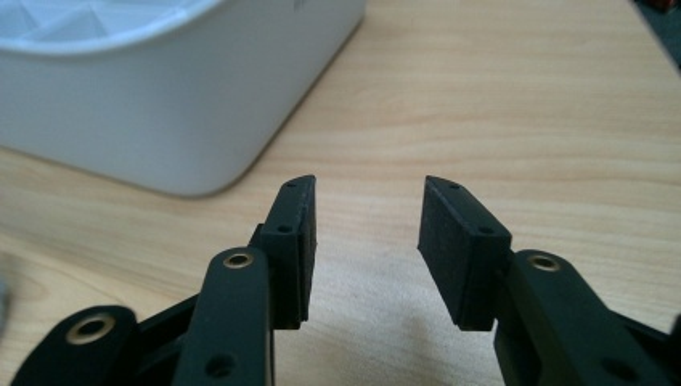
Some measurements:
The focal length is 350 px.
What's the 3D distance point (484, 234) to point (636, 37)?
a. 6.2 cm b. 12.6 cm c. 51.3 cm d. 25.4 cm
d
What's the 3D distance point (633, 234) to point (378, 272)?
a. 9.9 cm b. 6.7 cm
a
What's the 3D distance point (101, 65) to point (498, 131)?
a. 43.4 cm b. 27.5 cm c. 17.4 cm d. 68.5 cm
c
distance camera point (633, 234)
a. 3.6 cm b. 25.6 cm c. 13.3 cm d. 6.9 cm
c
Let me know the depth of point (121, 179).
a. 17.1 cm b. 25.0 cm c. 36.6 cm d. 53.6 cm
a
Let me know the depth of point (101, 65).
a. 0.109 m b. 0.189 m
a
